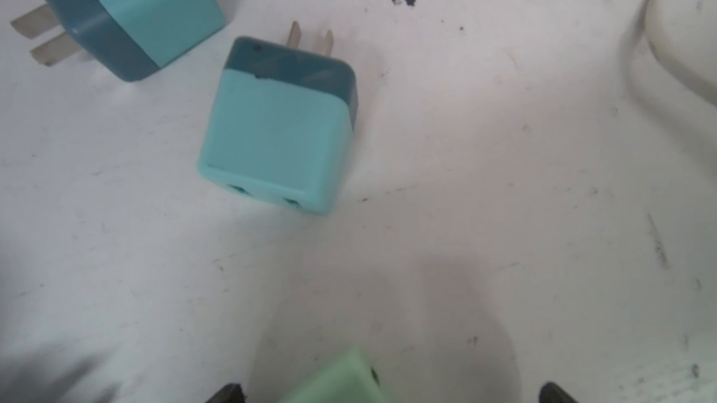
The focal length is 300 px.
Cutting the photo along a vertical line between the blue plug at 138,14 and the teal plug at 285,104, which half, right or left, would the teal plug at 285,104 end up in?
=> Right
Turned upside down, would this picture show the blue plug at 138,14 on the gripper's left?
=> No
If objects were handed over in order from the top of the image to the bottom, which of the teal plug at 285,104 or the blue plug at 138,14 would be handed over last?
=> The teal plug
